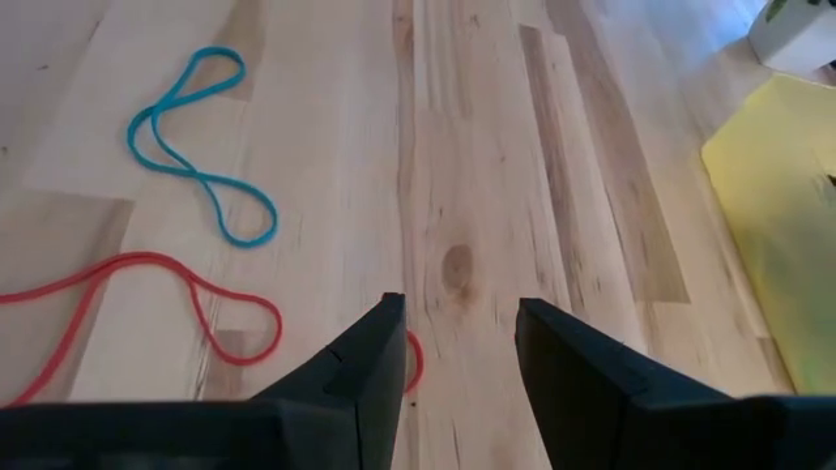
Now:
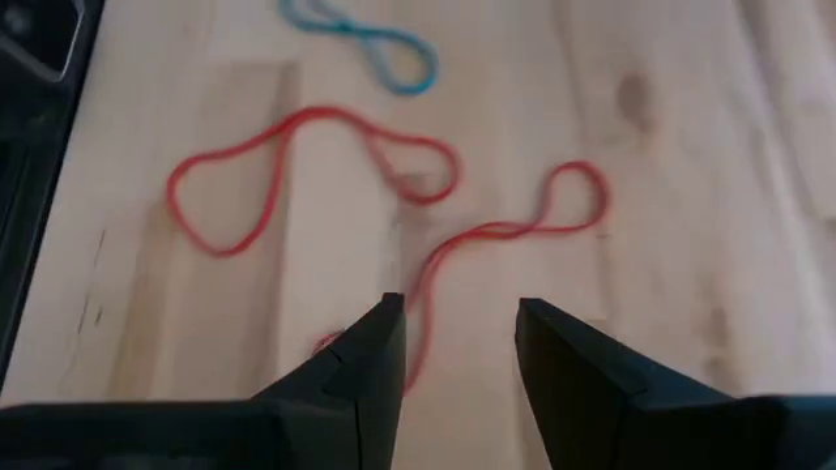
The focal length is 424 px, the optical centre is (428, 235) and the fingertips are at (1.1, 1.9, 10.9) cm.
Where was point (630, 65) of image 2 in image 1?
[459, 235]
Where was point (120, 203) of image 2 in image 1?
out of view
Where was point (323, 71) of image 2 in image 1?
[159, 213]
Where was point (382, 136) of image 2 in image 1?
[207, 288]
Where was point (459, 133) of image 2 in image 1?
[287, 294]
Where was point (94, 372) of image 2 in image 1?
out of view
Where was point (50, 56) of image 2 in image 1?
out of view
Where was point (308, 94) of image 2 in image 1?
[132, 238]
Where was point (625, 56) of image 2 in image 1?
[455, 226]
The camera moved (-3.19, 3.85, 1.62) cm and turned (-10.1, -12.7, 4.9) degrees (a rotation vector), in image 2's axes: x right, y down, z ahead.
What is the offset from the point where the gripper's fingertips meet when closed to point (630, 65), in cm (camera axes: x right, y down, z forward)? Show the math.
Same point in image 1: (459, 235)
Lens distortion: small
Without the rotation = (459, 235) rotated by (10.1, 12.7, -4.9) degrees = (555, 151)
Shift in y = 151 - 65 = 86 px
Pixels from centre = 151 - 235 = -84 px
Depth = (focal length · move down - pixels from centre · move ahead) / shift = (424 · 3.85 - (-84) · 1.62) / 86 = (1632.4 - (-136.08)) / 86 = 1768.48 / 86 = 20.6 cm
Right of the camera = (x - centre x) · depth / focal length = (630 - 428) · 20.6 / 424 = 9.8 cm
Down from the camera = (y - centre y) · depth / focal length = (65 - 235) · 20.6 / 424 = -8.3 cm
Offset = (right, down, depth) - fingertips = (9.8, -8.3, 20.6) - (1.1, 1.9, 10.9) = (8.7, -10.2, 9.7) cm
Between the fingers? no
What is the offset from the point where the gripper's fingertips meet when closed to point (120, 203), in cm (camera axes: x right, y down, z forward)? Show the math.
Same point in image 1: out of view, so can't triangulate
Depth by eye ≈ 16.9 cm
Right of the camera = (x - centre x) · depth / focal length = (120 - 428) · 16.9 / 424 = -12.3 cm
Down from the camera = (y - centre y) · depth / focal length = (203 - 235) · 16.9 / 424 = -1.3 cm
Offset = (right, down, depth) - fingertips = (-12.3, -1.3, 16.9) - (1.1, 1.9, 10.9) = (-13.4, -3.2, 6.0) cm
Between the fingers? no
